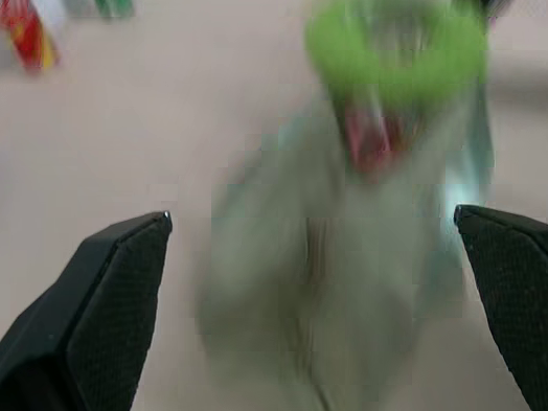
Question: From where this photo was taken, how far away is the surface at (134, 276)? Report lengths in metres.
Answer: The surface at (134, 276) sits about 0.078 m away.

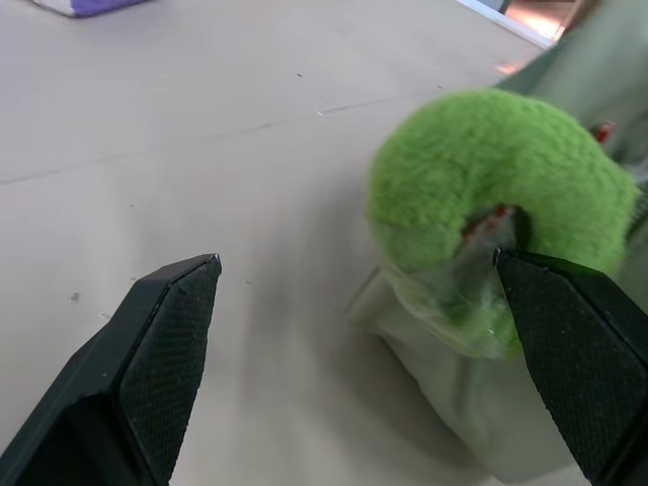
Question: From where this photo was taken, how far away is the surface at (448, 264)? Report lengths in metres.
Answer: The surface at (448, 264) sits about 0.099 m away.

